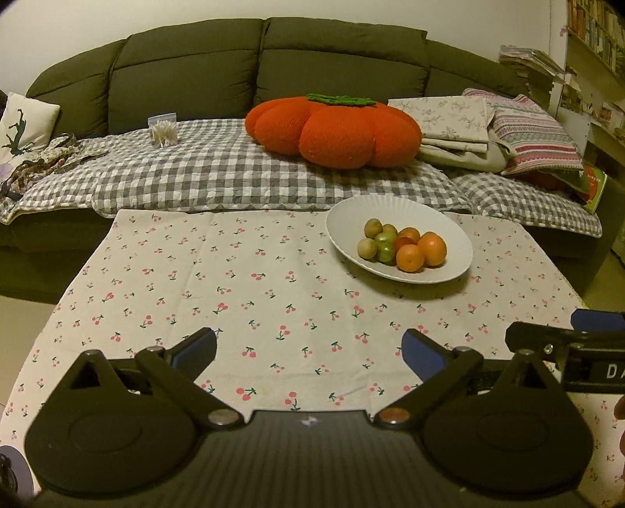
Query: How far is point (446, 185) from where the picture was taken? (in centimetres)
Result: Close to 54.9 cm.
Query: How far is point (131, 183) from where the picture was taken? (in centimetres)
Result: Somewhere near 45.3 cm.
Query: Where along the depth axis is point (544, 191), counting from the camera? (in centimetres)
Result: Approximately 61.4 cm.
